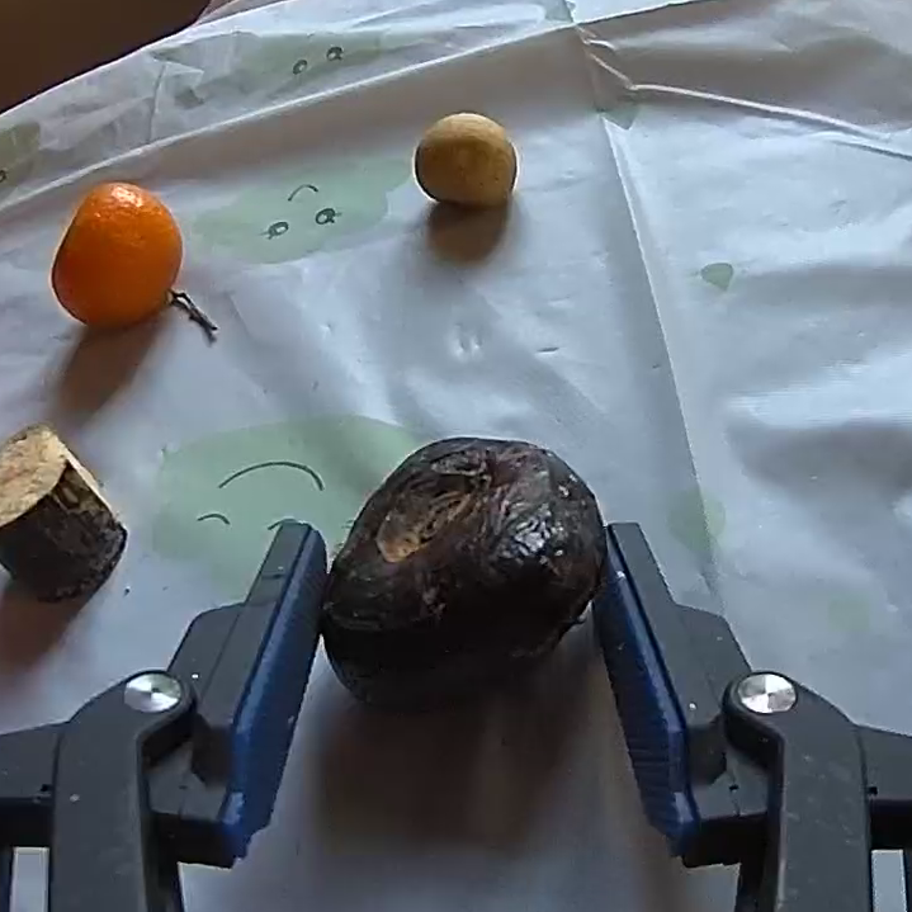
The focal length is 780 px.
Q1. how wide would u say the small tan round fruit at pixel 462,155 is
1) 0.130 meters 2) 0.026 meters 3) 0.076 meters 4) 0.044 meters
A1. 2

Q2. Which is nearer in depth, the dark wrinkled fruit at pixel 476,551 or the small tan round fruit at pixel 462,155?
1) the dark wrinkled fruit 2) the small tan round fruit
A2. 1

